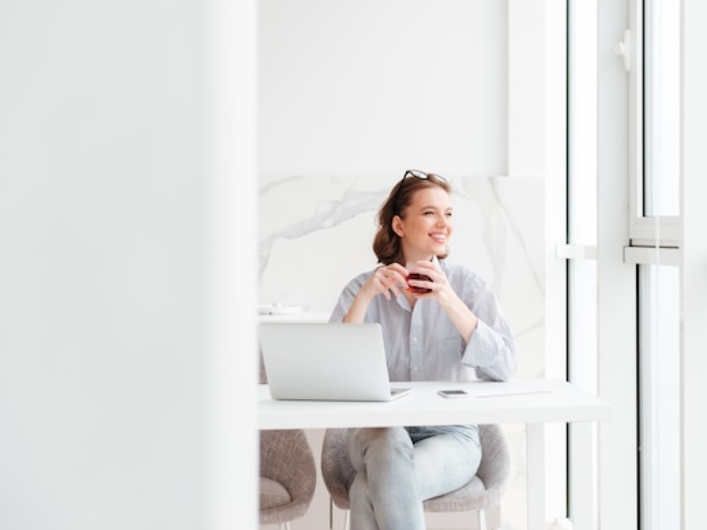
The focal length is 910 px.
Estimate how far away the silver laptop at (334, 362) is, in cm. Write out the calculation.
Opposite edges: (269, 388), (409, 388)
Physical span ≈ 35.0 cm
Apparent span = 409 - 269 = 140 px
Distance = focal length * physical span / apparent span = 910 * 35.0 / 140 = 227.5 cm
